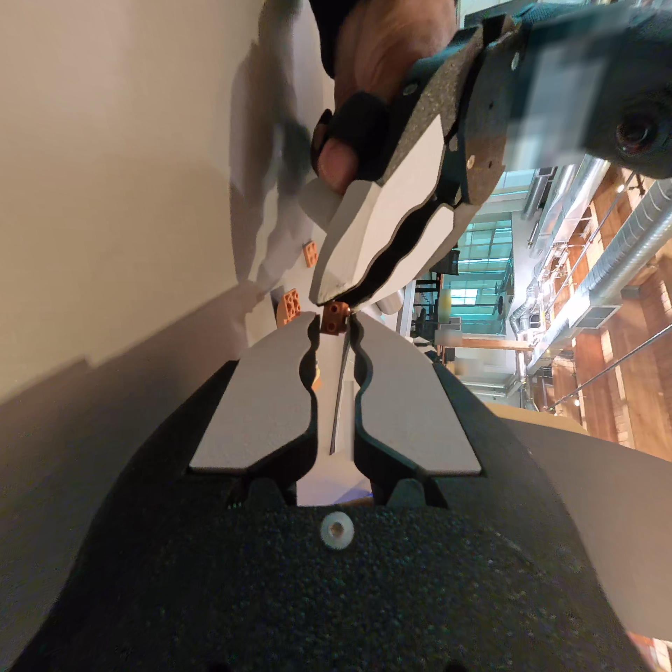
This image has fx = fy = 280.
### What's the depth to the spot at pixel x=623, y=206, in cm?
397.3 cm

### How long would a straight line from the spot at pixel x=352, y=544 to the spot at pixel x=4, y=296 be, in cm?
10.0 cm

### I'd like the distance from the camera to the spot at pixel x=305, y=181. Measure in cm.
20.6 cm

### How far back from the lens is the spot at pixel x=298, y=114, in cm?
19.3 cm

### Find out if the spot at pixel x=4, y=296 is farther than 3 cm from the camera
Yes

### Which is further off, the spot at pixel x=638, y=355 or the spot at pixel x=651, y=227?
The spot at pixel x=638, y=355

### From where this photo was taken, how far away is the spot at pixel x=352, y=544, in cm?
4.8 cm

